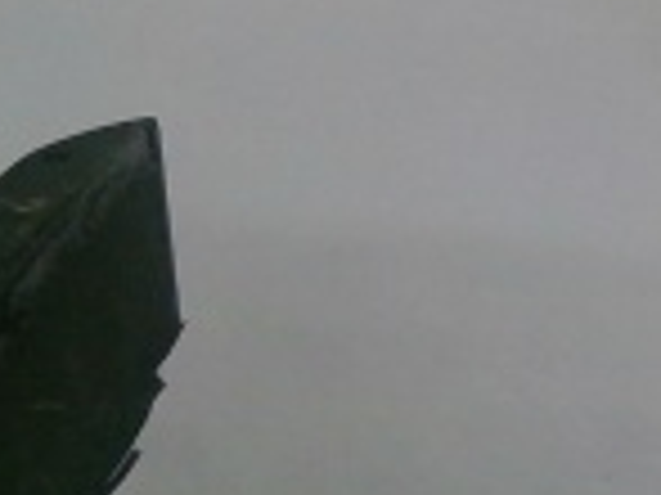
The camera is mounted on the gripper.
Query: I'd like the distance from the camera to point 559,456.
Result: It's roughly 18.5 cm from the lens.
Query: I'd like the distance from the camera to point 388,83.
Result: It's roughly 24.6 cm from the lens.
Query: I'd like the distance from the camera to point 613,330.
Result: It's roughly 20.4 cm from the lens.
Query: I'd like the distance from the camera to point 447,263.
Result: It's roughly 21.2 cm from the lens.
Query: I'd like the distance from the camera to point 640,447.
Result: It's roughly 18.7 cm from the lens.
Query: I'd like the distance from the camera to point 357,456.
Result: It's roughly 18.3 cm from the lens.
